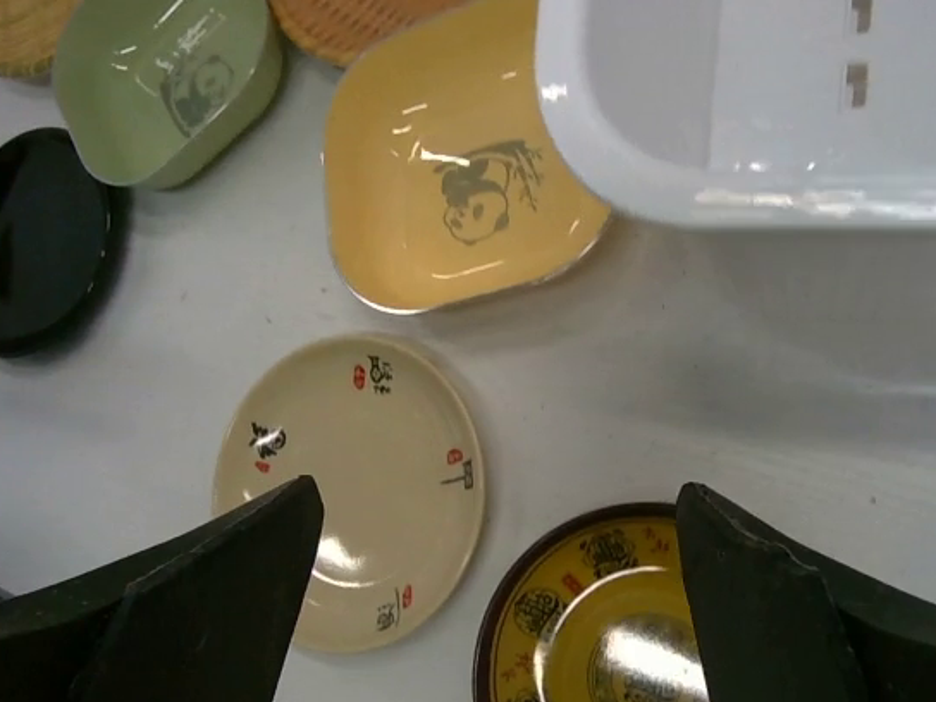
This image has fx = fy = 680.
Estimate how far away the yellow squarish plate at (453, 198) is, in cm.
33.3
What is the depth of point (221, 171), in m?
0.397
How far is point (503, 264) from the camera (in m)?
0.323
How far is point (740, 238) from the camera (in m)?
0.290
